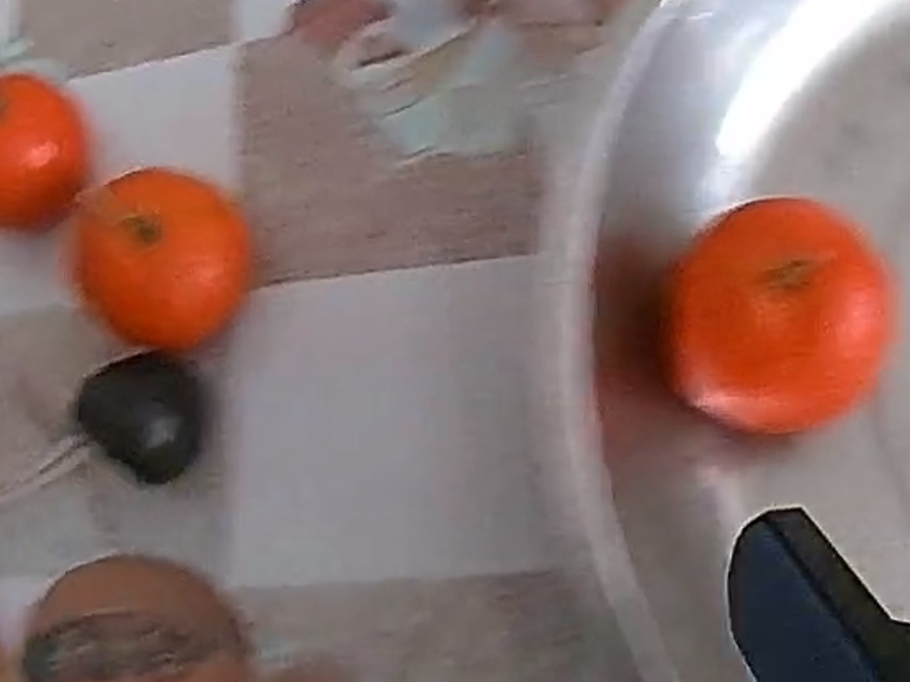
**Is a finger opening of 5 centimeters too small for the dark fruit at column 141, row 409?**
no

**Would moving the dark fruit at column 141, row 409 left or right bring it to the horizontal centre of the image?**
right

